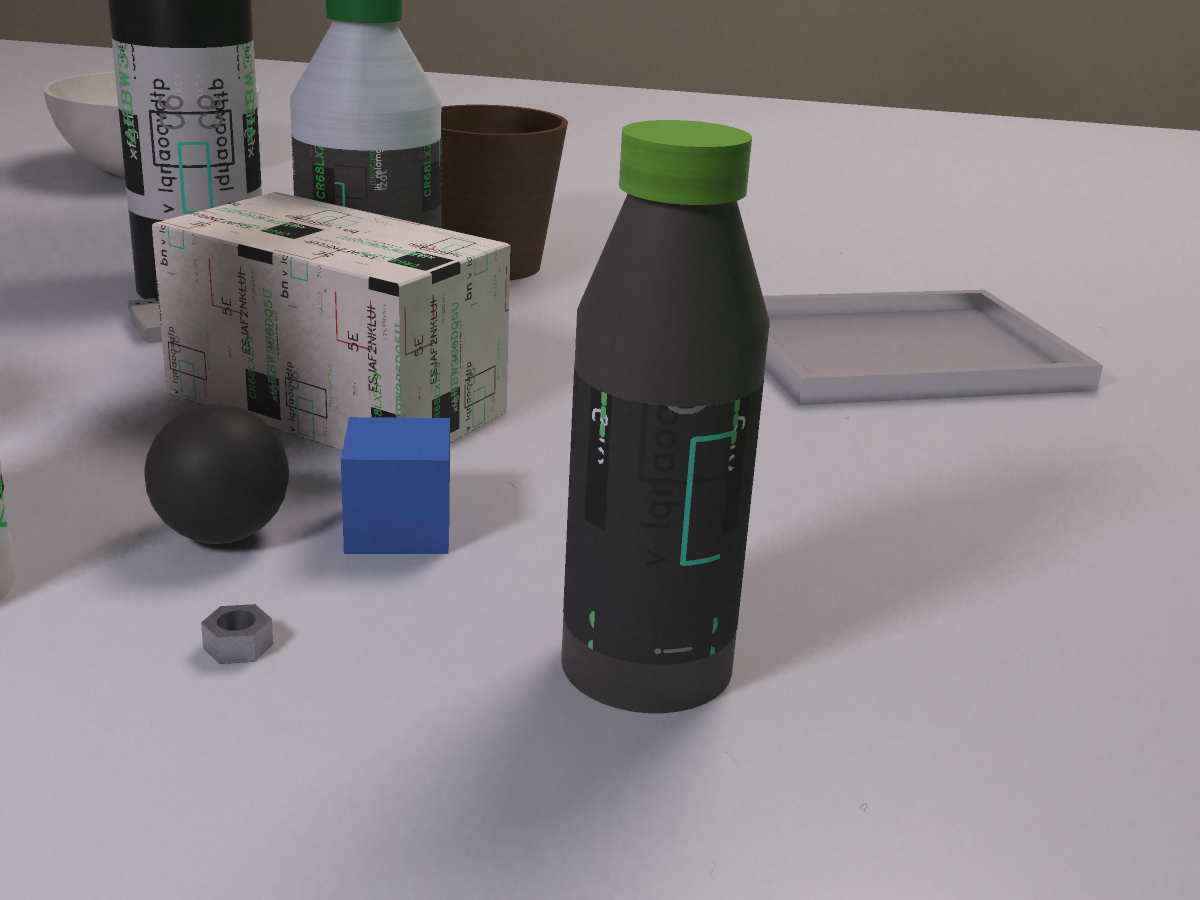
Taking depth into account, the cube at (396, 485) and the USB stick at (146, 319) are 225 millimeters apart.
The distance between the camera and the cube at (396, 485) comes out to 410 millimeters.
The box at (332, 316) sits 466 millimeters from the camera.
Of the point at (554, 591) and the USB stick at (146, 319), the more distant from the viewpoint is the USB stick at (146, 319).
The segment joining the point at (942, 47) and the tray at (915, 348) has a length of 2270 millimeters.
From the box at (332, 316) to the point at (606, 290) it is 177 millimeters.
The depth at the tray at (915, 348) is 608 millimeters.
